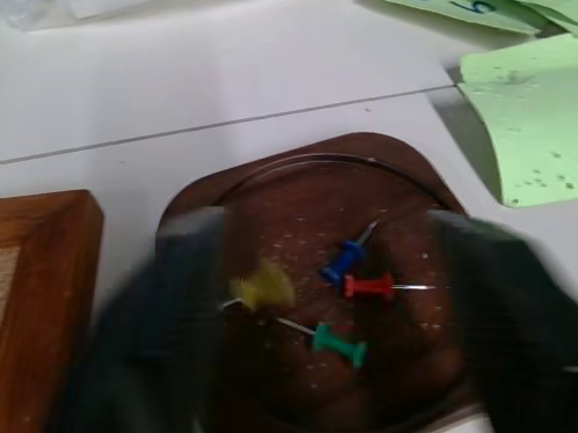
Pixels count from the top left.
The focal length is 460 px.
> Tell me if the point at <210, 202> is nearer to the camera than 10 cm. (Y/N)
N.
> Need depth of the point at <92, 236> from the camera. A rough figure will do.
14 cm.
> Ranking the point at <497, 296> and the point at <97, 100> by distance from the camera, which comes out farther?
The point at <97, 100>.
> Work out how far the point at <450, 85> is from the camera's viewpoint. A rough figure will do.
20 cm.
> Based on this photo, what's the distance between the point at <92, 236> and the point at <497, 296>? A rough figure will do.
12 cm.
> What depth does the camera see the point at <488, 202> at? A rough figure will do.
16 cm.
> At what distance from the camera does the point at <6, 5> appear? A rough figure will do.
22 cm.
